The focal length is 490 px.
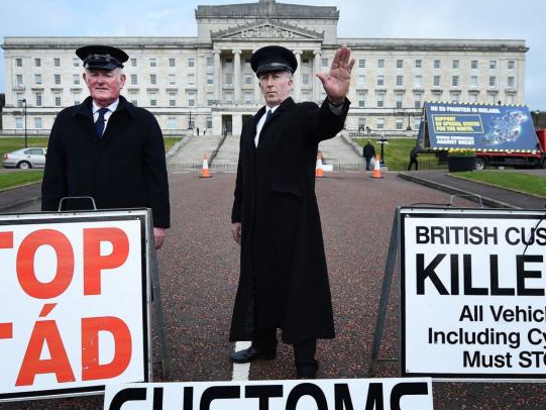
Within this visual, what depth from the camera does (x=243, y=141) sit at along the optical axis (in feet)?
12.2

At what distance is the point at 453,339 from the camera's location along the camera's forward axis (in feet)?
9.94

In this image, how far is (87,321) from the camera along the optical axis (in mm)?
2889

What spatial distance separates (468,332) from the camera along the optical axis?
9.97 feet

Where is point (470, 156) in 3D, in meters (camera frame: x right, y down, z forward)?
(10.92, -2.72, 26.92)

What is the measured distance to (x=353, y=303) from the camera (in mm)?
5047

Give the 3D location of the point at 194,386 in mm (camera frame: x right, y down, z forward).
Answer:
(-426, 979, 2670)

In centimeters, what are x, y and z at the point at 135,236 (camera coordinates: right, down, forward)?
(-84, 19, 300)

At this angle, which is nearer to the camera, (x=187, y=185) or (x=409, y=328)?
(x=409, y=328)

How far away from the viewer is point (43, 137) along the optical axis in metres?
67.6

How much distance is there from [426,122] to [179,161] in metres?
19.7

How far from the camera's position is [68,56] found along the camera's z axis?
79430mm

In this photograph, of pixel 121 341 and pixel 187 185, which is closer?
pixel 121 341

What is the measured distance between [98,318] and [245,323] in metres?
1.01

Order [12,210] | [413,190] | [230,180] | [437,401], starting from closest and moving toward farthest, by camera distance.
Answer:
[437,401], [12,210], [413,190], [230,180]

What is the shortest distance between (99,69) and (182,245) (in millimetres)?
4555

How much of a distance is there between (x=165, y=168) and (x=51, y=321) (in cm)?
157

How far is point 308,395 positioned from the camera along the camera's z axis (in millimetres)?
2675

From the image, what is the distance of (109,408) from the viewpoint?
2628 mm

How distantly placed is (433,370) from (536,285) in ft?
2.75

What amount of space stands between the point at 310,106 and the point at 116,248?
1.55 meters

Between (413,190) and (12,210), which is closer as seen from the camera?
(12,210)

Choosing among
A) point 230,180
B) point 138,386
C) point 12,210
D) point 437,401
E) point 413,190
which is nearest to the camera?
point 138,386
